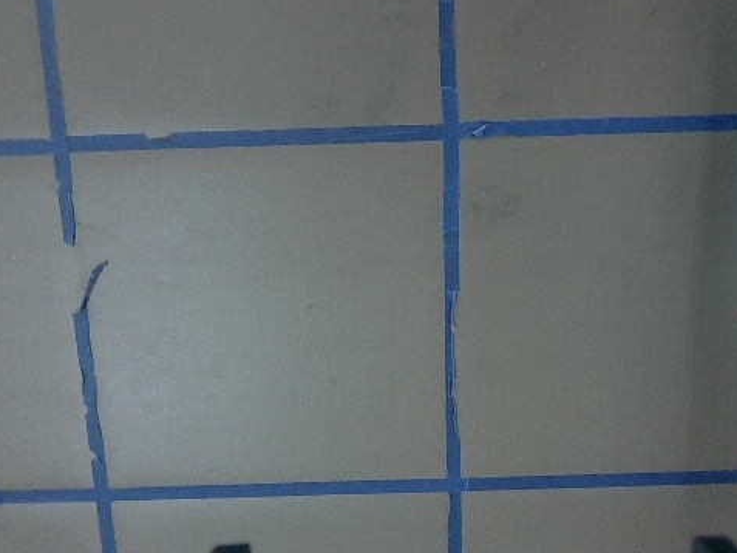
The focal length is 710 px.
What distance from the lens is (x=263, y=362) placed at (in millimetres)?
490

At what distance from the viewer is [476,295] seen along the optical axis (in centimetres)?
47.2

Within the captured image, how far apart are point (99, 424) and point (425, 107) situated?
0.309 m

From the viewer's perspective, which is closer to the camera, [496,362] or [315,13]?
[315,13]

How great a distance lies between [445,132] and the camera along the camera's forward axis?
45.2 centimetres

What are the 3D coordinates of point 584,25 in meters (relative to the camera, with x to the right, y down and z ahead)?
(0.133, -0.155, 0.434)

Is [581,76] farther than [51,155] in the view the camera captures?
No

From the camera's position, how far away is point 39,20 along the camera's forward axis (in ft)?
1.494

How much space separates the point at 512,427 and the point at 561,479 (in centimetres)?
5.4

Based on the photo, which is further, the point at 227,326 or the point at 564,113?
the point at 227,326

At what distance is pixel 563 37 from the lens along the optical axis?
437 millimetres

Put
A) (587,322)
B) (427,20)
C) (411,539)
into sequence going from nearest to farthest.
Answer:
1. (427,20)
2. (587,322)
3. (411,539)

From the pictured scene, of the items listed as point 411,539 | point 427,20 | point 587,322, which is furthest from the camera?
point 411,539

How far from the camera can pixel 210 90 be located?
457mm

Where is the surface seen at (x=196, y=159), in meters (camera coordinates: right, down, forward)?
(-0.109, -0.074, 0.466)

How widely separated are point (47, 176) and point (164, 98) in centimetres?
9.3

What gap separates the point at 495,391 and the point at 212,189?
0.231m

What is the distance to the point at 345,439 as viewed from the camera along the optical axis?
0.498 metres

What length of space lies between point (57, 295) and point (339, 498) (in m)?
0.235

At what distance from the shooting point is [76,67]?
0.459m

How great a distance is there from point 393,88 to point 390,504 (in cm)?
28.5

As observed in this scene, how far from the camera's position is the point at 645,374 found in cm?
47.5

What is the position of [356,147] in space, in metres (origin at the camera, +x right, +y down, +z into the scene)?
(-0.008, -0.082, 0.458)
